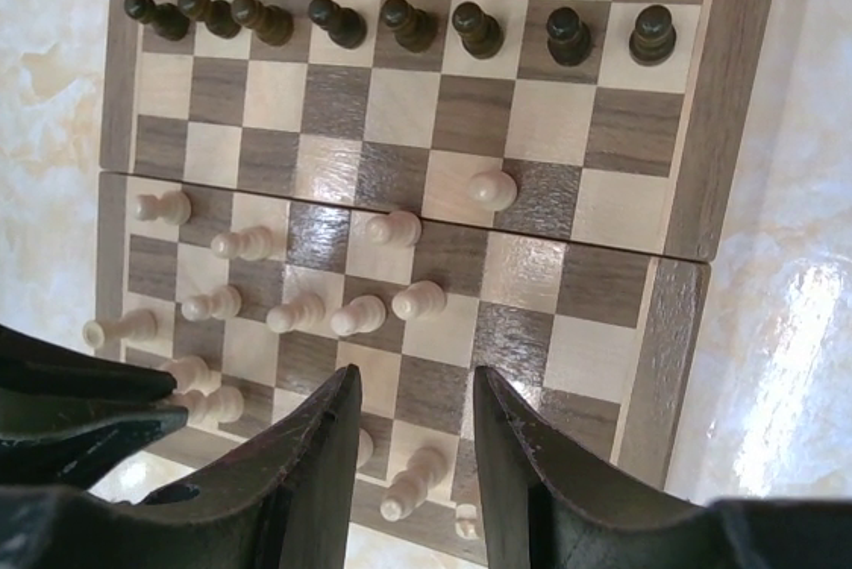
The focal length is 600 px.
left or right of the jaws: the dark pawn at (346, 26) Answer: Measured against the claw, the dark pawn at (346, 26) lies left.
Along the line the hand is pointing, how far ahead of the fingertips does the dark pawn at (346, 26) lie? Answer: The gripper's remaining advance to be level with the dark pawn at (346, 26) is 153 mm.
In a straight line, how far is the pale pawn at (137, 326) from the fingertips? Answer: The distance separating the pale pawn at (137, 326) from the fingertips is 202 mm.
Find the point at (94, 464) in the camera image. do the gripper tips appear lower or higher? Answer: The gripper tips are higher in the camera image.
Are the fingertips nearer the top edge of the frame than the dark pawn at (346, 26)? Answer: No.
